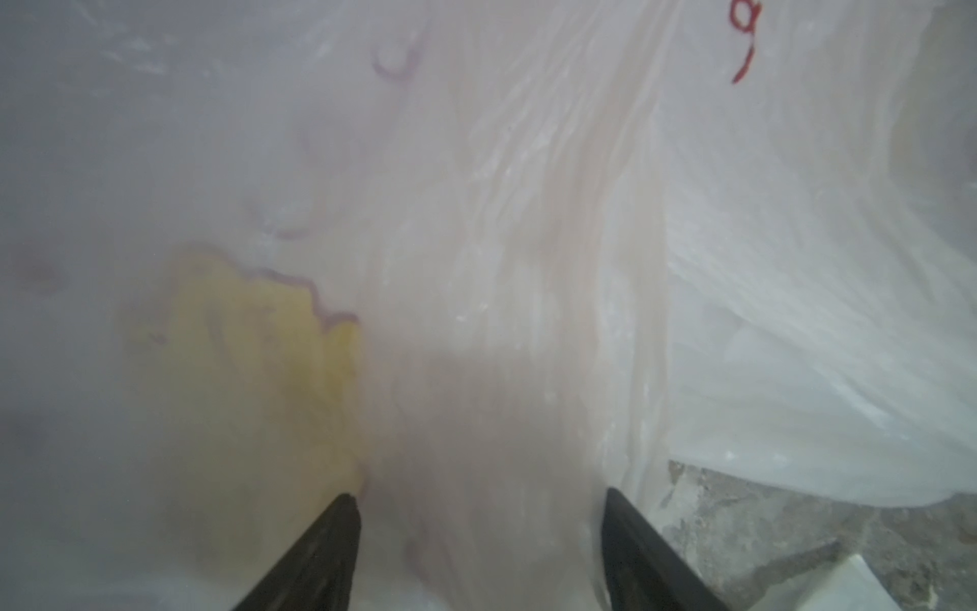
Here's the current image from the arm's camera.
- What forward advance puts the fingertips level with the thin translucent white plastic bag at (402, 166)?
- About 6.0 cm.
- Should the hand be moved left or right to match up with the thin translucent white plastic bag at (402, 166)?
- Left.
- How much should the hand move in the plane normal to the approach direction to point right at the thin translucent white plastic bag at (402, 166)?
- 2.6 cm to the left; 7.7 cm up.
